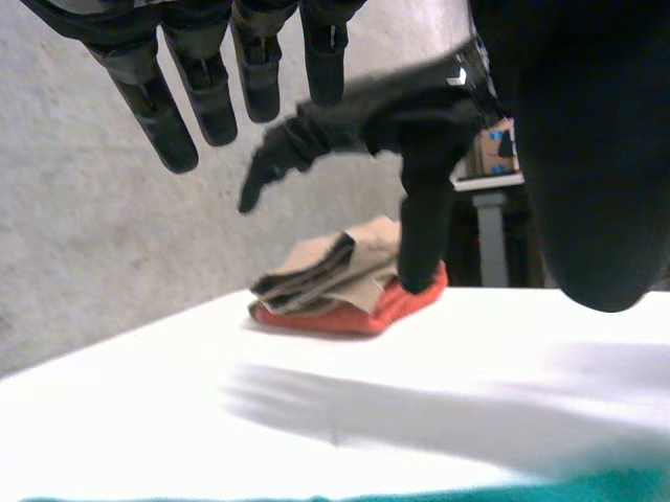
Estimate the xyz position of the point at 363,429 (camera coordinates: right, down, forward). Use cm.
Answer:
(2.0, 12.8, 30.0)

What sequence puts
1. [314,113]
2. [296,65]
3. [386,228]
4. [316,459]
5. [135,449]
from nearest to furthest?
[314,113], [316,459], [135,449], [386,228], [296,65]

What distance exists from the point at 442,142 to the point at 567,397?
0.229 meters

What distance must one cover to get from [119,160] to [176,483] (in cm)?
57.1

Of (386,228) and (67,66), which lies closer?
(386,228)

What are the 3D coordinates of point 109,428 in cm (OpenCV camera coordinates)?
(-19.5, 15.0, 35.1)

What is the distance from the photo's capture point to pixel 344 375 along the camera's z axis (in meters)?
0.390

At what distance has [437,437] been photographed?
27.9 cm

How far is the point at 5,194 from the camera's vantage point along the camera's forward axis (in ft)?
1.790

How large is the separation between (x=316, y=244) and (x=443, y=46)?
174.0 cm

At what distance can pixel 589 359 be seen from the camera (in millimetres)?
362

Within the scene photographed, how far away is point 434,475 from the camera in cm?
24.3

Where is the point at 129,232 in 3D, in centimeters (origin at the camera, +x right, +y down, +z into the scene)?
(-34.7, -3.7, 68.6)

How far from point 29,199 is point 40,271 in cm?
10.2

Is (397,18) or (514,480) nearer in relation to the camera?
(514,480)

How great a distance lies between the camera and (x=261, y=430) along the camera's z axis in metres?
0.316

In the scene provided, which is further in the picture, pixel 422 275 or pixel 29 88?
pixel 29 88

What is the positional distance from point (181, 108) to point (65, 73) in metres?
0.201

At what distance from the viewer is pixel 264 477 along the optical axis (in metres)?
0.262

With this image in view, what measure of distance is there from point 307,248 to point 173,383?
29.8cm

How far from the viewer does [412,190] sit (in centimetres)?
21.3

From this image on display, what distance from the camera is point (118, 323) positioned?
668 millimetres

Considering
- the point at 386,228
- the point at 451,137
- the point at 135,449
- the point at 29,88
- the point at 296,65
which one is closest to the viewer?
the point at 451,137
